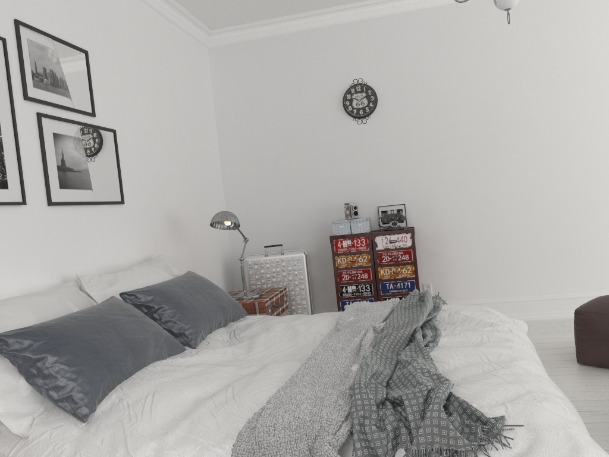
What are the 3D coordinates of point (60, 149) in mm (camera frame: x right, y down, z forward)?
(-1335, -435, 2890)

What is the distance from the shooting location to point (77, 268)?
2941 millimetres

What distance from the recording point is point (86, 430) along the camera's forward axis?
1800 mm

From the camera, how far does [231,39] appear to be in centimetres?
516

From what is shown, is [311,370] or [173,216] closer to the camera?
[311,370]

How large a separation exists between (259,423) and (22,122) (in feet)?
6.46

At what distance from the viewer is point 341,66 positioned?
4966 mm

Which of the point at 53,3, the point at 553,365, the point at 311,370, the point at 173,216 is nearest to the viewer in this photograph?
the point at 311,370

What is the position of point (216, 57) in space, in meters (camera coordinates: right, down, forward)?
(-0.87, -1.69, 5.22)

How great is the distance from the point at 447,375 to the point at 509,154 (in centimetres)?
320

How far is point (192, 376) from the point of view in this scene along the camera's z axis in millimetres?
2171

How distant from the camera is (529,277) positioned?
472cm

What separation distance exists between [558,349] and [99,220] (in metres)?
3.27

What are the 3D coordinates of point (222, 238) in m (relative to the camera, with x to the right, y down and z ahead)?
(-0.80, 0.10, 5.12)

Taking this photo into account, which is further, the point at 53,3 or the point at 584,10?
the point at 584,10

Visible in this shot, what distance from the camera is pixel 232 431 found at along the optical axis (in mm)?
1700

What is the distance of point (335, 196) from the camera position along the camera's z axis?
505 centimetres

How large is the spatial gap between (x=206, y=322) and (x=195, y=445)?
124cm

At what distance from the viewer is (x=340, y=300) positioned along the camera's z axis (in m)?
4.81

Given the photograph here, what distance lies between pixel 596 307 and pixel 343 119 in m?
2.69

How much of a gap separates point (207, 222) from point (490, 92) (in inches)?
110

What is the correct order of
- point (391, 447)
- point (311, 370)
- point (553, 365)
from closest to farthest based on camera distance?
point (391, 447) < point (311, 370) < point (553, 365)
